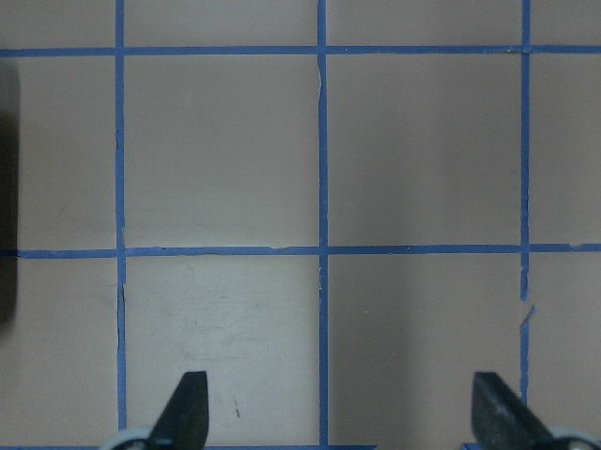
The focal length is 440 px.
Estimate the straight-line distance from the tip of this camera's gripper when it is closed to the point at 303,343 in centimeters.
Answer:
37.0

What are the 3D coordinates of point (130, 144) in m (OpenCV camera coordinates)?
(-0.205, -0.098, 0.518)

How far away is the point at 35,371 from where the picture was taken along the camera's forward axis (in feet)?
1.70

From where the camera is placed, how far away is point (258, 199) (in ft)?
1.71

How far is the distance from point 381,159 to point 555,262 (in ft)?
0.80

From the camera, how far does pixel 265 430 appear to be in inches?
20.53

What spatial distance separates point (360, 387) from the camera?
0.52 metres

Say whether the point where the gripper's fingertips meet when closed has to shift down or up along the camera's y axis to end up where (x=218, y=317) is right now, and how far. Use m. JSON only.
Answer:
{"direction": "down", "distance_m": 0.051}

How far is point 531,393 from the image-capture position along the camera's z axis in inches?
20.62

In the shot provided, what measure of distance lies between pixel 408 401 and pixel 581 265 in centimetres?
26.5

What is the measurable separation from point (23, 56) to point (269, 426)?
53.0cm

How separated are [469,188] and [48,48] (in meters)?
0.53

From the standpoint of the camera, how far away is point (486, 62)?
52.0cm

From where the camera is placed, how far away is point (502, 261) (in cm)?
52.2

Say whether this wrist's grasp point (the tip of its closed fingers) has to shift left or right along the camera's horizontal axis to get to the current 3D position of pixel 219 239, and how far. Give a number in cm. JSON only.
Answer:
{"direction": "left", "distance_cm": 11.2}

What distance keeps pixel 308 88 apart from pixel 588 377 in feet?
1.59

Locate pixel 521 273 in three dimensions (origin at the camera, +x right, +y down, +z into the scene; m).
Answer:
(0.262, 0.056, 0.522)

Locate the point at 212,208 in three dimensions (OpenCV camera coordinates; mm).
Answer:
(-108, -22, 520)

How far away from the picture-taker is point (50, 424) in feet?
1.70

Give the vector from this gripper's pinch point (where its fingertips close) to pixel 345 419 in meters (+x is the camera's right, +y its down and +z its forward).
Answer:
(0.038, 0.174, 0.362)

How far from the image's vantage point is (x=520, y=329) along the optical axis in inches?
20.58

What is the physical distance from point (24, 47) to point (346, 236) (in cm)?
44.5
